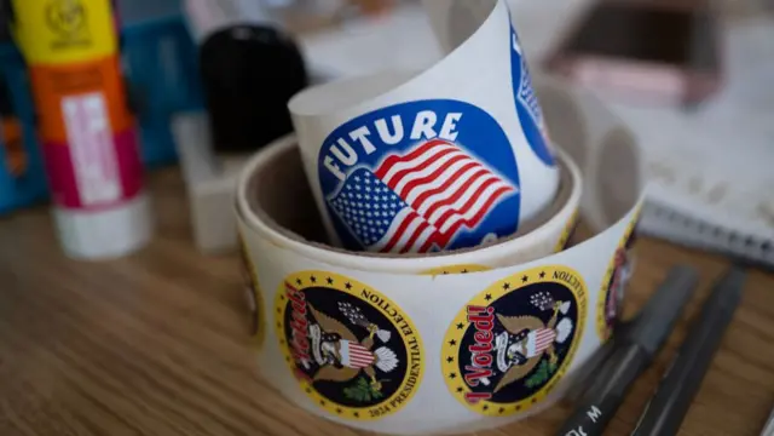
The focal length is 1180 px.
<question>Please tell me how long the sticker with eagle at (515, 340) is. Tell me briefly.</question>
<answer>Estimated 4.0cm.</answer>
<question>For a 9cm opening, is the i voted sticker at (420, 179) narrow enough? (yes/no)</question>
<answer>yes</answer>
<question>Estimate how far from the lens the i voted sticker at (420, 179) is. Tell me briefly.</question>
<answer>Approximately 26.8cm.</answer>
